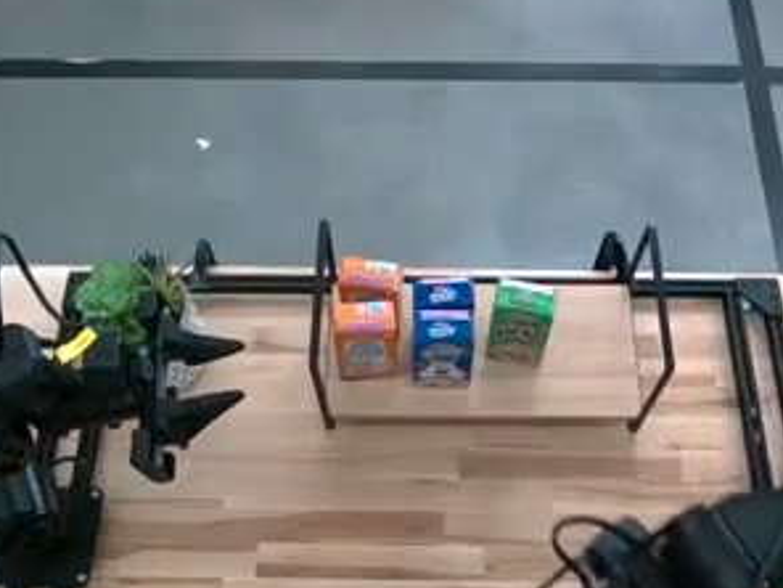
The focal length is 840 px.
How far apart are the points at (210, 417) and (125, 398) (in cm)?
7.6
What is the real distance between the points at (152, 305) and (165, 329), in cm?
3.0
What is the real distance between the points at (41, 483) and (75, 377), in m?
0.211
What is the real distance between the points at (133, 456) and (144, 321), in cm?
13.9
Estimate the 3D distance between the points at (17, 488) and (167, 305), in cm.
27.6
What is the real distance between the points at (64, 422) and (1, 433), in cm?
5.5
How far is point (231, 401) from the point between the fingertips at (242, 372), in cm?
3.1
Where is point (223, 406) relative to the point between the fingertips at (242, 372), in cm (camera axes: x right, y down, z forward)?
-1.5, 3.2, -1.1
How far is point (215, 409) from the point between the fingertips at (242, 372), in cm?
4.2
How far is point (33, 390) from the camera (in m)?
0.731
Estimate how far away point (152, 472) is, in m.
0.744
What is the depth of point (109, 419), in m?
0.788
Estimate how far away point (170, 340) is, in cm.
78.4
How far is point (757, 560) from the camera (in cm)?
56.4
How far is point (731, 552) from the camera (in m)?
0.564
